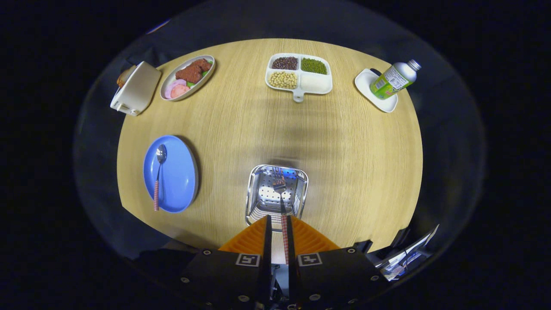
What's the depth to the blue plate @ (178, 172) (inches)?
10.9 in
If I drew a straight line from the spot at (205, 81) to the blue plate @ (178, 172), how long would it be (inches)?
11.0 in
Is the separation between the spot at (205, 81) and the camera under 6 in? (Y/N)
N
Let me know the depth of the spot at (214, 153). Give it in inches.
11.2 in
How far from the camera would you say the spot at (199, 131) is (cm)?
28.8 cm
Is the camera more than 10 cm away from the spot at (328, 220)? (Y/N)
Y
